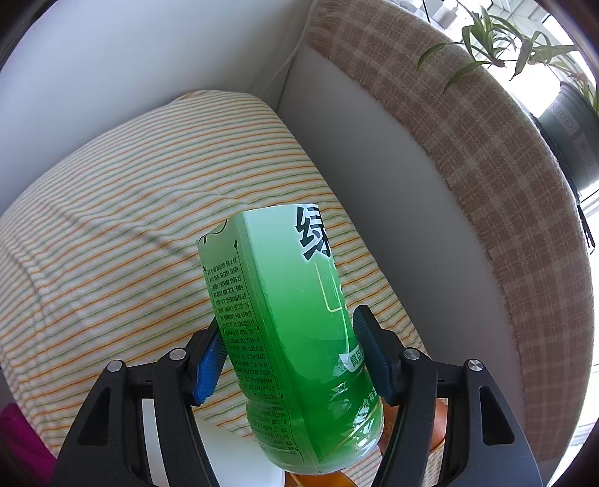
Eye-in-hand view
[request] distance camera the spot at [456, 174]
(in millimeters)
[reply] 210 mm.
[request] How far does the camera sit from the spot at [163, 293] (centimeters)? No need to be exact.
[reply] 16 cm.
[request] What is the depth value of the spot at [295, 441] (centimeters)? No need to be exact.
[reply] 7 cm.
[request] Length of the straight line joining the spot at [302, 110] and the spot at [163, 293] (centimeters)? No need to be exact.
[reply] 38 cm.
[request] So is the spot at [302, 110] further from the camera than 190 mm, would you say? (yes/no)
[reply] Yes.
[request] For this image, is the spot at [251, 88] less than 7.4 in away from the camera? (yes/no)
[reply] No.
